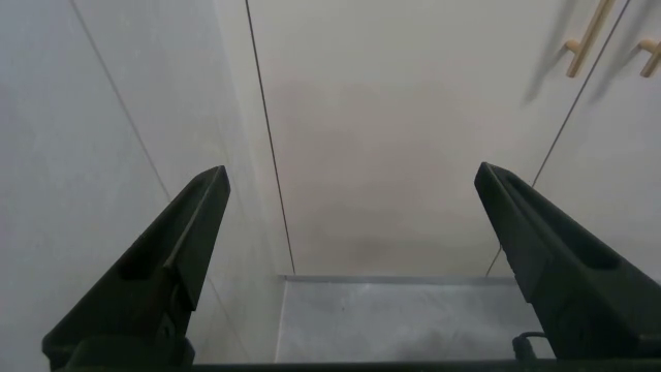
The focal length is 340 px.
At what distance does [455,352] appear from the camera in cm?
69.9

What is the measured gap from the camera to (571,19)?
360 mm

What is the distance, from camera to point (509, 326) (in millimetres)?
743

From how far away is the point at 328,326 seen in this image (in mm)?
745

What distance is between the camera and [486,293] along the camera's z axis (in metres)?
0.802

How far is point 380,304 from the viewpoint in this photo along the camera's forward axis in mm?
783

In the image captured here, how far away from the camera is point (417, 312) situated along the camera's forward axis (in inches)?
30.17

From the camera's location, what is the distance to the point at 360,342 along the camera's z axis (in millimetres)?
719

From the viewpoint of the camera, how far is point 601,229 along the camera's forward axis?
0.597 m
